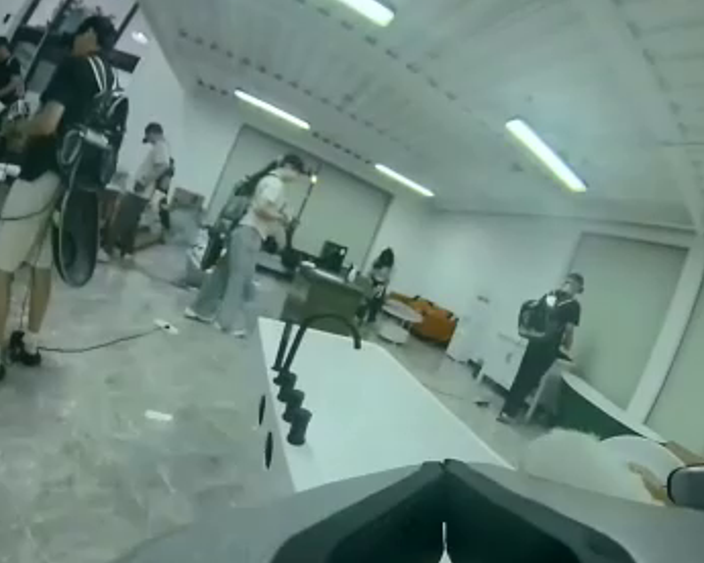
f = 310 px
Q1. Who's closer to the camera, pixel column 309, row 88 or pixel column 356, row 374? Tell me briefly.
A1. It looks like pixel column 356, row 374 is nearer.

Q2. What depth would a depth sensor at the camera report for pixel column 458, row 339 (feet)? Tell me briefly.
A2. Around 15.1 ft.

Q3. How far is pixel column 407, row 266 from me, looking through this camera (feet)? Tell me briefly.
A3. I'd say 19.5 ft.

